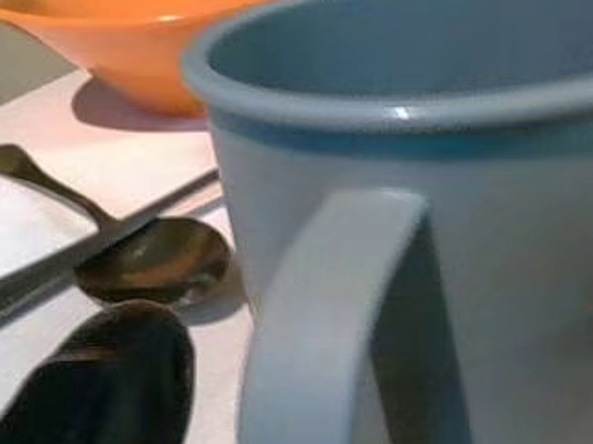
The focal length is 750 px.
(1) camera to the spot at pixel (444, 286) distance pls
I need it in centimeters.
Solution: 9.4
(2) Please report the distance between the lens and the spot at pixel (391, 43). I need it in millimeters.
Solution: 150
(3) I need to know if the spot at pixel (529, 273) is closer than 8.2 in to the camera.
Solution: Yes
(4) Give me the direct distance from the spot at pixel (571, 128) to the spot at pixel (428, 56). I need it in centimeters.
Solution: 7.1
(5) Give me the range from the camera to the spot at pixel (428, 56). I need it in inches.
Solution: 5.9
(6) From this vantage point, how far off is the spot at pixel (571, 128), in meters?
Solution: 0.084
